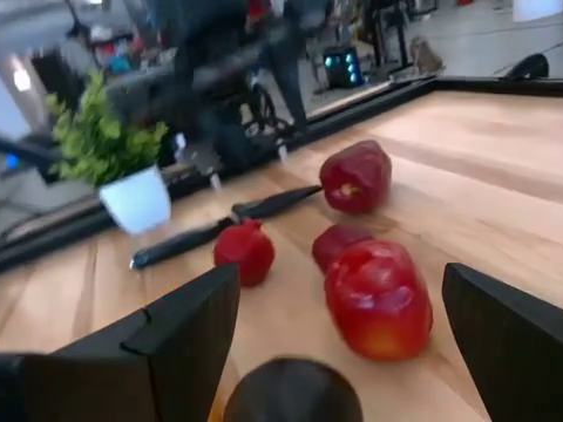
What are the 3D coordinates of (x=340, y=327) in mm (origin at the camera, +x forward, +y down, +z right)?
(196, 60, 31)

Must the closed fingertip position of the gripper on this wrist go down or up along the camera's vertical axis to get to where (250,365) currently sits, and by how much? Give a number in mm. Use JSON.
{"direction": "down", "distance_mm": 73}

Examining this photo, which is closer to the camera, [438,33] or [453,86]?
[453,86]

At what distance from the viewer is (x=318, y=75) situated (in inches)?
213.38

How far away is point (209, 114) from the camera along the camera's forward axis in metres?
0.52

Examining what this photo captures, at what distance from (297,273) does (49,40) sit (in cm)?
483.9

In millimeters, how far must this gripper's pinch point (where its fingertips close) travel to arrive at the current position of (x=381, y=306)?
85

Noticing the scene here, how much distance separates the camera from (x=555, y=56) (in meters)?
3.42

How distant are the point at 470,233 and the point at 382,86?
0.50 m

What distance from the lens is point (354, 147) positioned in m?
0.36

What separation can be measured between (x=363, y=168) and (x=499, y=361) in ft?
0.87

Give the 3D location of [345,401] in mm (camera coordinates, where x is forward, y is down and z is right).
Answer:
(152, 76, 26)

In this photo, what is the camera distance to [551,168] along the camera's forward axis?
0.32m

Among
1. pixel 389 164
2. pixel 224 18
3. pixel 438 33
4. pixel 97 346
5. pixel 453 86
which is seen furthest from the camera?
pixel 438 33

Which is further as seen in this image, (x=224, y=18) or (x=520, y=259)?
(x=224, y=18)

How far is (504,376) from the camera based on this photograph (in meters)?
0.08

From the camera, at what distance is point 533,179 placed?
31.5 centimetres

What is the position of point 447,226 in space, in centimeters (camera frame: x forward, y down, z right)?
(29.5, 1.3, 13.1)

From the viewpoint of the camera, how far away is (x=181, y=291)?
0.09 meters

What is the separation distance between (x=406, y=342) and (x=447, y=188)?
20.5cm

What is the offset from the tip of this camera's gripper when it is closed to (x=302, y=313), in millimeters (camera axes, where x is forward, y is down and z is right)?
(149, 50, -4)

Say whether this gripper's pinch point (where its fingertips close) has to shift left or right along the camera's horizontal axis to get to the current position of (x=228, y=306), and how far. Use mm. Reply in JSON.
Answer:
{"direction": "left", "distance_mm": 31}

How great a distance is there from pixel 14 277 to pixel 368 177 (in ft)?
1.37

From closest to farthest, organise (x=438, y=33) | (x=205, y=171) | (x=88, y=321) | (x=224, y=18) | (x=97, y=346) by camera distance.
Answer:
(x=97, y=346) → (x=224, y=18) → (x=88, y=321) → (x=205, y=171) → (x=438, y=33)

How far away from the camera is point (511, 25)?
4979 millimetres

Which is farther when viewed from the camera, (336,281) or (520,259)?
(520,259)

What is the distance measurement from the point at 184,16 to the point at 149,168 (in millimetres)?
208
